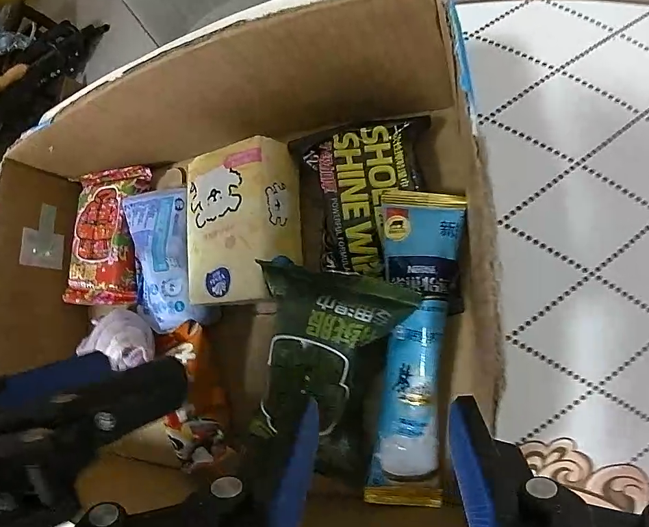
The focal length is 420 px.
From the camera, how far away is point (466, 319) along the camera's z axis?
21.2 centimetres

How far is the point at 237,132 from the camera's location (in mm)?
259

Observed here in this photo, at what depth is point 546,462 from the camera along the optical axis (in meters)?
0.19

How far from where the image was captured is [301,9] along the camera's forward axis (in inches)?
6.17

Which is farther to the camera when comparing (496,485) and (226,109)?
(226,109)

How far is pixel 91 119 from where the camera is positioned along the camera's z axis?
8.87 inches

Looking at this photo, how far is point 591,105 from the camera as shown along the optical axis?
0.668ft

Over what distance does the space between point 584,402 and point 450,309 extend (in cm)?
9.5

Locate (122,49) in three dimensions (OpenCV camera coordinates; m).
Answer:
(-0.838, -0.868, 1.412)

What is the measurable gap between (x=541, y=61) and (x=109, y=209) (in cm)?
31.1

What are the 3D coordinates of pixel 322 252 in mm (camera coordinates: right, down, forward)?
(-1, -6, 229)

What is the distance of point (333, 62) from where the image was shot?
0.19m

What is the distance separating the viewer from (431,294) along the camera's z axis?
0.19 m

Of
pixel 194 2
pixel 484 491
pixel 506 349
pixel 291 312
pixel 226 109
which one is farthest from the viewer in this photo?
pixel 194 2

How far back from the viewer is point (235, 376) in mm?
261

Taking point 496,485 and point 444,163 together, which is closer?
point 496,485

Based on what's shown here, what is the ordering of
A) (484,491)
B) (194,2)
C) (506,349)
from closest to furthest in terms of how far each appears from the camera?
1. (484,491)
2. (506,349)
3. (194,2)

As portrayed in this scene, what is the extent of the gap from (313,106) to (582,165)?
158 millimetres

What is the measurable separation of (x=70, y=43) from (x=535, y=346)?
1888 millimetres

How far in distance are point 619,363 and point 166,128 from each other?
305 millimetres

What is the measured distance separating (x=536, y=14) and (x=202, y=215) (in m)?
0.25

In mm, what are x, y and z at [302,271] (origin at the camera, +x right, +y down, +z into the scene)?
(-10, 4, 196)

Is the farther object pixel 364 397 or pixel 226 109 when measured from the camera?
pixel 226 109
